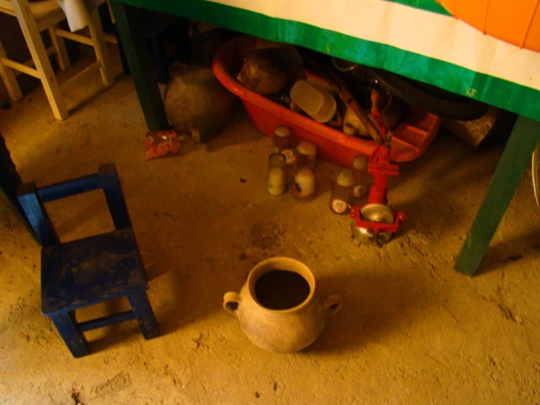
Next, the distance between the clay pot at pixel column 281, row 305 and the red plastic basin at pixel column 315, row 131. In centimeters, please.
It's about 61.9cm.
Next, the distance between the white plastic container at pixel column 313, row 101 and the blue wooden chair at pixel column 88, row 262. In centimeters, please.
It's about 85.6cm.
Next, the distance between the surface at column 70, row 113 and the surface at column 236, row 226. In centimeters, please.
It's about 81.8cm.
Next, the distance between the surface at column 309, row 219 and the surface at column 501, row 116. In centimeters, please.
It's about 67.1cm.
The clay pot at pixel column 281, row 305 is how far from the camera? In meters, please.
Around 1.949m.
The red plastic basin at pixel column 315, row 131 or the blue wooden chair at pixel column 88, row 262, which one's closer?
The blue wooden chair is closest.
